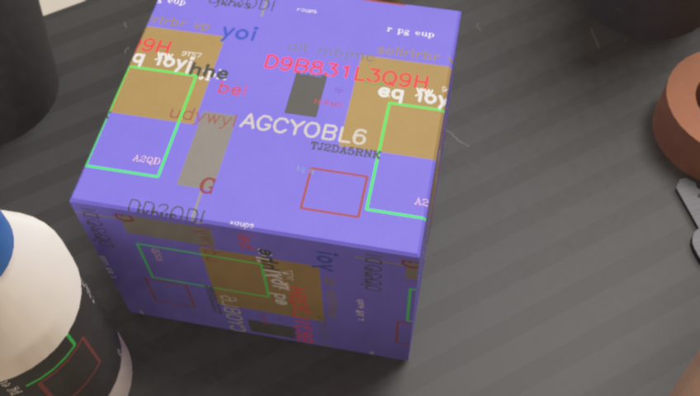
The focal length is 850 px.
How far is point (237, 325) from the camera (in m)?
0.288
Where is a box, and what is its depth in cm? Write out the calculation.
Pixel: (276, 167)
Edges: (101, 131), (436, 186)
Apparent size = √((436 - 101)² + (186 - 131)²) = 339 px
True size ≈ 9.9 cm
Depth = focal length · true size / apparent size = 850 · 9.9 / 339 = 24.8 cm
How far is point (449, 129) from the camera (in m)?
0.339
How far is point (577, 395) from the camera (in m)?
0.279
